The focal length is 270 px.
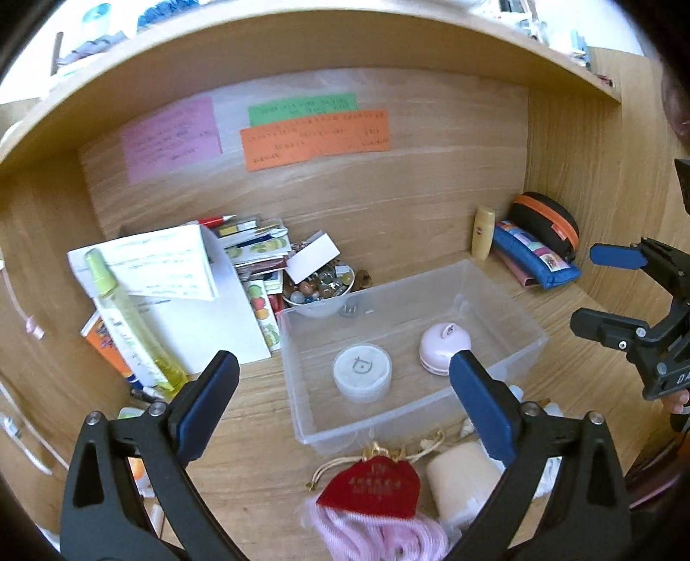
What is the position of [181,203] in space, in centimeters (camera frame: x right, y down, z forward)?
(-23.4, -10.8, 31.6)

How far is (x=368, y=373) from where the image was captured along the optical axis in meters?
0.267

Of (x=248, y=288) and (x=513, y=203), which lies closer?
(x=248, y=288)

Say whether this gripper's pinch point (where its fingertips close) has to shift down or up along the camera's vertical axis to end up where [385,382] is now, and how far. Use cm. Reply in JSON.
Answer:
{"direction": "down", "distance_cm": 7.4}

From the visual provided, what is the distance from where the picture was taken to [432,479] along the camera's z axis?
0.163 metres

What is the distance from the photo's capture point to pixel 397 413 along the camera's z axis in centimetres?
18.6

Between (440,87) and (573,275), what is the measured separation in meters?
0.386

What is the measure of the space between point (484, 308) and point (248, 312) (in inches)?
11.74

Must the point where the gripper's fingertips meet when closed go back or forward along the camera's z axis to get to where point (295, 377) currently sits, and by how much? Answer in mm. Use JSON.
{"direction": "forward", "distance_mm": 117}

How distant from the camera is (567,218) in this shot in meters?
0.329

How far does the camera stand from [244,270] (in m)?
0.281

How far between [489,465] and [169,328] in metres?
0.368

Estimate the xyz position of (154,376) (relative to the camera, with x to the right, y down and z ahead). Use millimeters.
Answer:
(-236, 121, 249)

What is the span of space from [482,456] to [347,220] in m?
0.357

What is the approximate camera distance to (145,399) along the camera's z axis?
0.860 feet

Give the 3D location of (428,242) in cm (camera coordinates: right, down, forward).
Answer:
(15.4, -6.8, 46.8)

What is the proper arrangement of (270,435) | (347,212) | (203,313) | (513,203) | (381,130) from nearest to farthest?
(270,435), (203,313), (381,130), (347,212), (513,203)

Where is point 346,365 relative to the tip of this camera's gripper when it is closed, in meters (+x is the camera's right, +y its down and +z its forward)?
(0.002, 0.059, 0.148)

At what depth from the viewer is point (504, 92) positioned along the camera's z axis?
33.1 centimetres

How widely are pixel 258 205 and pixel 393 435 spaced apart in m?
0.335

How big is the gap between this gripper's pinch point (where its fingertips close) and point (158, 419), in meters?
0.093

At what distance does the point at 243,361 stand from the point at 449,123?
18.84 inches

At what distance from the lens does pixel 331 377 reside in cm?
30.4

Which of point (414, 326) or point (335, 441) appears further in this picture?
point (414, 326)

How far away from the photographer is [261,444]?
0.235m

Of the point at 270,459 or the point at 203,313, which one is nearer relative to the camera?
the point at 270,459

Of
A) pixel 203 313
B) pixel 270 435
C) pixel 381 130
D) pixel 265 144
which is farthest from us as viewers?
pixel 381 130
